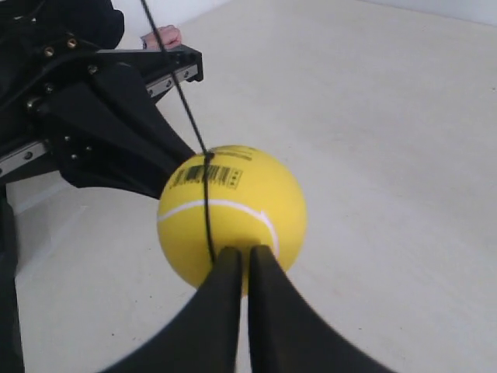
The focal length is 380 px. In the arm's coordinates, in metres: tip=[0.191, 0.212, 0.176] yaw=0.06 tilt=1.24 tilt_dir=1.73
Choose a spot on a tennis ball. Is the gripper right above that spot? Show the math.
Tennis ball: at (256, 197)
Spot straight below the gripper: (245, 272)
Gap right in the image ≈ 0.008 m
Gap up in the image ≈ 0.013 m
Image right, in the arm's axes = (cos(yaw), sin(yaw)) = (cos(0.06), sin(0.06)) = (0.998, 0.060)
Image up, in the arm's axes = (-sin(yaw), cos(yaw)) = (-0.060, 0.998)
Move = gap right * image right + gap up * image up = 0.008 * (0.998, 0.060) + 0.013 * (-0.060, 0.998) = (0.007, 0.013) m
Goal = tip + move = (0.191, 0.212) + (0.007, 0.013) = (0.198, 0.225) m
Length of the move = sqrt(0.007^2 + 0.013^2) = 0.015 m
Lined up (within 0.02 m)? 0.015 < 0.02, so yes
